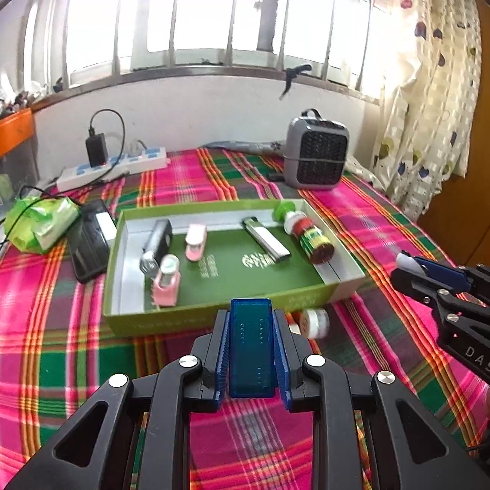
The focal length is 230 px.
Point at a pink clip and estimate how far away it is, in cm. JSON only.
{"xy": [195, 241], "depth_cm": 22.9}
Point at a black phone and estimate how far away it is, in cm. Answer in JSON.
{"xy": [92, 241], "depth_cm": 24.6}
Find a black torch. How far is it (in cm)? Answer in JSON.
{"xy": [156, 241], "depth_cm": 21.6}
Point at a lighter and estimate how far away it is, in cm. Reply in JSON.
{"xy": [266, 239], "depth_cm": 26.7}
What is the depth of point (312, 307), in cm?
21.7
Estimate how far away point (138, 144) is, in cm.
45.2
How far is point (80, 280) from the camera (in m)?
0.207
